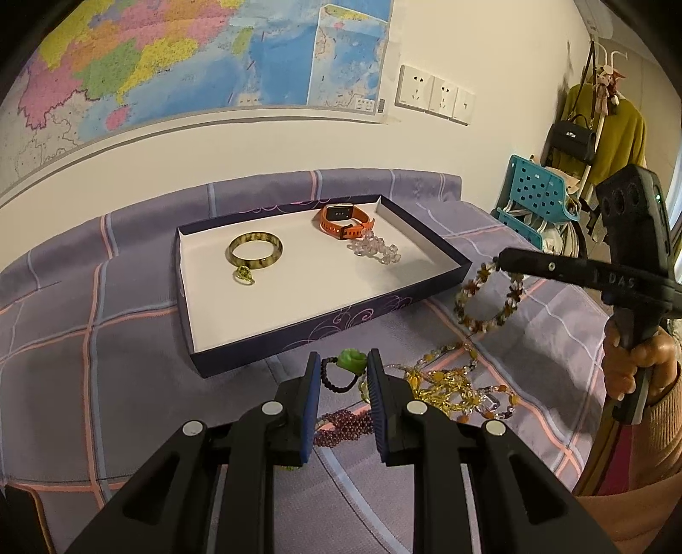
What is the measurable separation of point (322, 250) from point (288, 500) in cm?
25.3

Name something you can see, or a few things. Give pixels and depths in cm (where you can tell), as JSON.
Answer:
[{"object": "tray", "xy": [426, 294], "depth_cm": 26.4}, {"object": "dangling bracelet", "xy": [486, 298]}]

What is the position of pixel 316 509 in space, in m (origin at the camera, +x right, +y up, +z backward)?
(-0.015, -0.128, -0.116)

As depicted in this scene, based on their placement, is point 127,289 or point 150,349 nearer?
point 150,349

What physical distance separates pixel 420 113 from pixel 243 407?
1.857 ft

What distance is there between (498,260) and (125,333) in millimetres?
318

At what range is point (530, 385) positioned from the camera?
0.195m

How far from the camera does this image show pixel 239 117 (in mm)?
285

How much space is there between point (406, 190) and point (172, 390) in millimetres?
526

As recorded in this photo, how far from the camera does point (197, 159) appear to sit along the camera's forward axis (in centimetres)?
29.3

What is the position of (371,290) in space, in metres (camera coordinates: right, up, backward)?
(0.031, 0.004, -0.265)

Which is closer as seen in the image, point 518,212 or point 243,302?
point 243,302

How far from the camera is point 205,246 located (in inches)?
10.92

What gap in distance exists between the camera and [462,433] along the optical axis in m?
0.069

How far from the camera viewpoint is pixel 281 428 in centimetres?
7.3

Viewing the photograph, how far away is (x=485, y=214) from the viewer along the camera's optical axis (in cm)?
49.4

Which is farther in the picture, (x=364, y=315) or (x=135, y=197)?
(x=135, y=197)

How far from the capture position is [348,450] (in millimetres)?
149
